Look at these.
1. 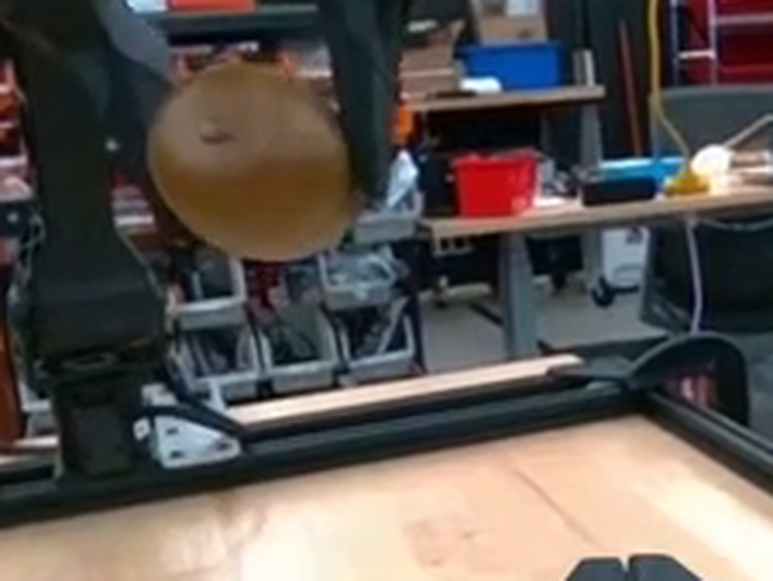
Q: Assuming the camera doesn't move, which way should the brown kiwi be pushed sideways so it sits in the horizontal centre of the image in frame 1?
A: Right
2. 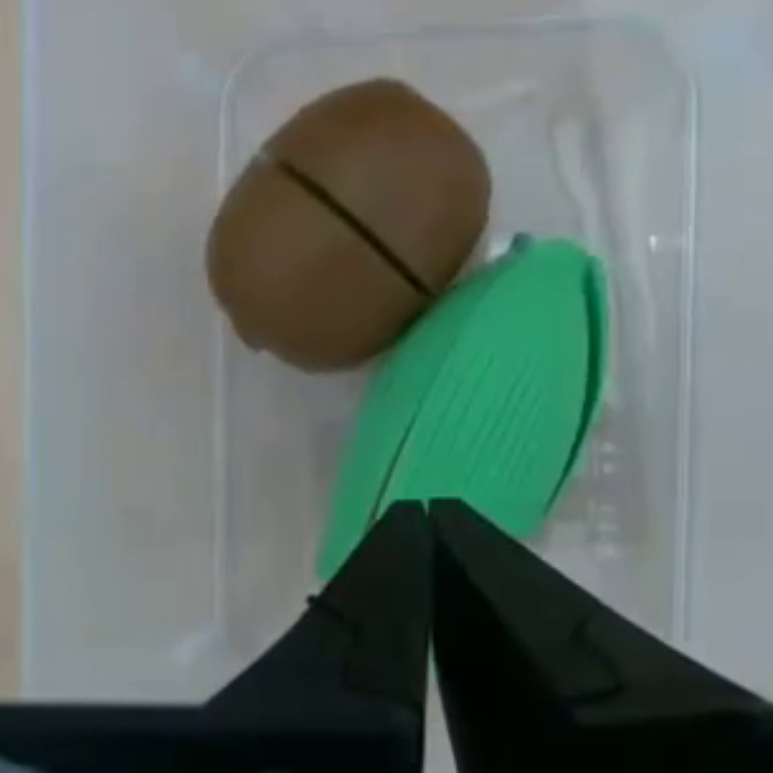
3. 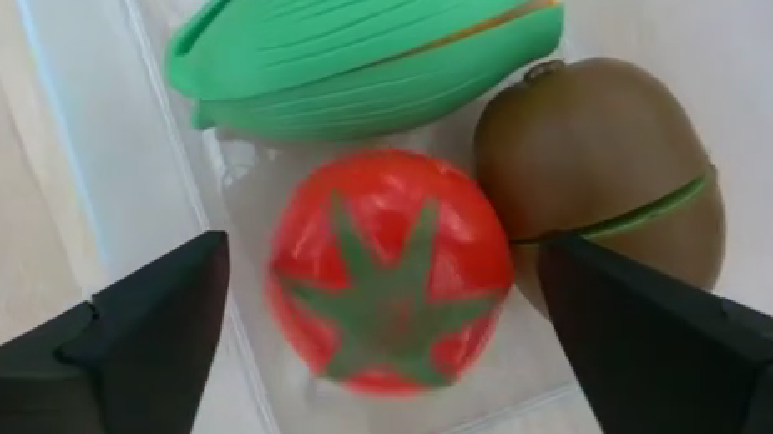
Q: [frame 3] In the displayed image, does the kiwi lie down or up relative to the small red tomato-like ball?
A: Up
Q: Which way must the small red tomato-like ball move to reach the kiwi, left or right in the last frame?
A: Right
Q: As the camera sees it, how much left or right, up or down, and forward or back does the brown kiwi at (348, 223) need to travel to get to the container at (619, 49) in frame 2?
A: 7.0 cm to the right, 5.3 cm up and 3.8 cm forward
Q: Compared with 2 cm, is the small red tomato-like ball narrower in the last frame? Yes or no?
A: No
